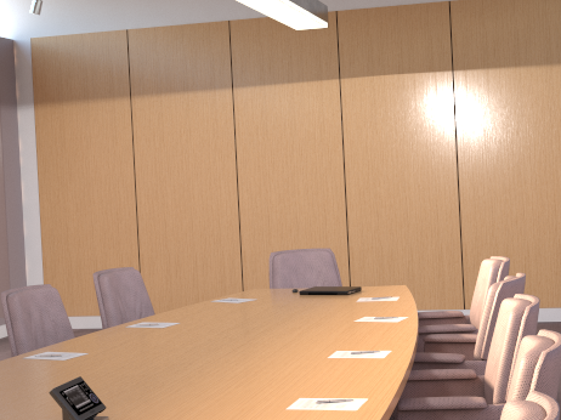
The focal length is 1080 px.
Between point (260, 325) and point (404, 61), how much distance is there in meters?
5.41

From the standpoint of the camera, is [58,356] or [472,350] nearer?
[58,356]

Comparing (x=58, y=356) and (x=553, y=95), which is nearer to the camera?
(x=58, y=356)

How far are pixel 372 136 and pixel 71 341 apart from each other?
5.67 metres

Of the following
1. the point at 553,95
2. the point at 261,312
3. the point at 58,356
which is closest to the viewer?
the point at 58,356

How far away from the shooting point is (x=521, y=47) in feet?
32.6

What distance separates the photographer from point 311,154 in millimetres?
10482

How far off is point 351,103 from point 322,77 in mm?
390

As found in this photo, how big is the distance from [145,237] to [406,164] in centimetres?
276

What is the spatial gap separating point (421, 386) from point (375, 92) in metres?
6.00

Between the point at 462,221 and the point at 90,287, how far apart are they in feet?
12.7

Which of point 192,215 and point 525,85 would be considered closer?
point 525,85

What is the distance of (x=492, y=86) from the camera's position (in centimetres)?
1001

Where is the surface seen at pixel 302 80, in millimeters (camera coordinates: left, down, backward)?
(-219, -1262, -10469)

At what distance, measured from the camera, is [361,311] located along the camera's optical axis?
5689mm

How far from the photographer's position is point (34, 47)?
1117cm

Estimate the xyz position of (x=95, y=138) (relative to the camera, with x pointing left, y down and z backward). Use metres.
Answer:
(1.90, -0.73, -11.05)

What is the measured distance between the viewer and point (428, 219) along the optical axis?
10.2 meters

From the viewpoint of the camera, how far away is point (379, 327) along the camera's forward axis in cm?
509

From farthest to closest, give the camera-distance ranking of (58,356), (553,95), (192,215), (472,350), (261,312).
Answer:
(192,215) > (553,95) > (261,312) > (472,350) > (58,356)

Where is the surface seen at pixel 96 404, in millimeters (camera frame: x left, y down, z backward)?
(571, 605, -3362)

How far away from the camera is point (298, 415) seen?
10.9 ft

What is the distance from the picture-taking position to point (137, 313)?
6781mm
